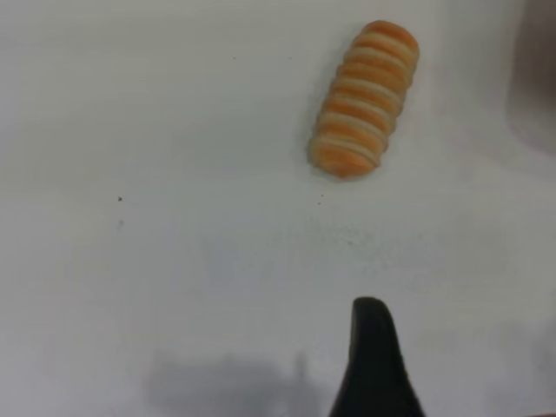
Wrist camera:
Prompt: Does the spot at <323, 36> lie beyond 40 centimetres of the camera?
Response: yes

Prompt: What's the camera depth reading for the bread located at <363, 96>, in centimetres? No need to be exact.
Response: around 45 centimetres

Prompt: Quick one: depth of the spot at <68, 82>, in centimetres? No need to be exact.
Response: around 47 centimetres

Prompt: What's the distance from my viewpoint to the spot at <455, 14>, in centimetres? No need to be exact.
Response: around 52 centimetres

Prompt: How far is the bread located at <363, 96> from the spot at <68, 82>, in centimetres? No need to be exact.
Response: around 26 centimetres

